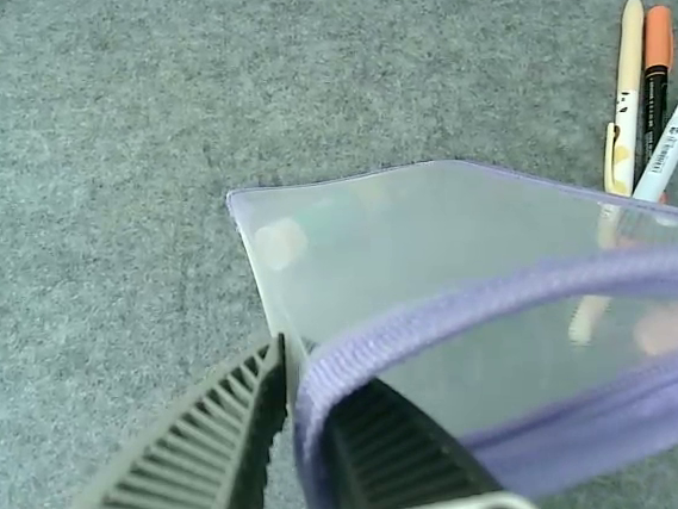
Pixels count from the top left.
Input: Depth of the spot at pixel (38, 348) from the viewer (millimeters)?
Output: Maybe 284 mm.
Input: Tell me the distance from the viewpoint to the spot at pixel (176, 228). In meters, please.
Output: Estimated at 0.300 m.
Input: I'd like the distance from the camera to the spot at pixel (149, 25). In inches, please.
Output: The spot at pixel (149, 25) sits about 13.3 in away.
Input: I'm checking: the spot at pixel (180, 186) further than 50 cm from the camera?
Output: No
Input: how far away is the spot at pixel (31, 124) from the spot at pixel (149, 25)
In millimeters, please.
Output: About 94 mm apart.
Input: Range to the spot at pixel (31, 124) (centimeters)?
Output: Around 32.2 cm.
